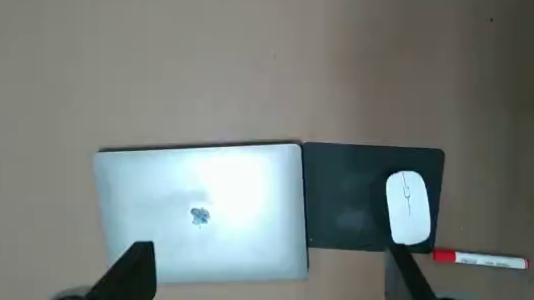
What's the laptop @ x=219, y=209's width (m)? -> 0.207
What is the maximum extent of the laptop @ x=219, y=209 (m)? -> 0.302
